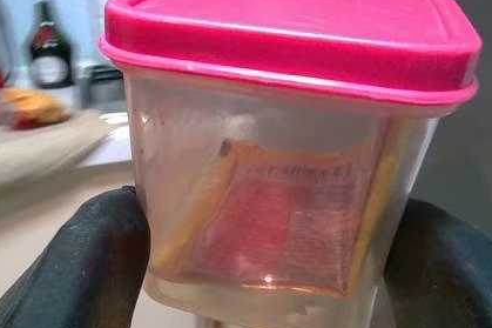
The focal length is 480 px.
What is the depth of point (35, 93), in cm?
64.6
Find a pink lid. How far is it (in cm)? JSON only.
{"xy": [370, 32], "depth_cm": 7.1}
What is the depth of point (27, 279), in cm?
6.7
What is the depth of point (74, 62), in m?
0.989
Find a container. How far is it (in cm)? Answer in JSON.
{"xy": [292, 82], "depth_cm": 7.0}
